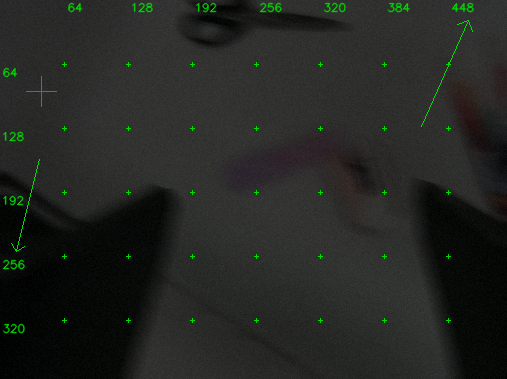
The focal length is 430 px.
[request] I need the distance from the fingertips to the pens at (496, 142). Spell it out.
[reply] Eight inches
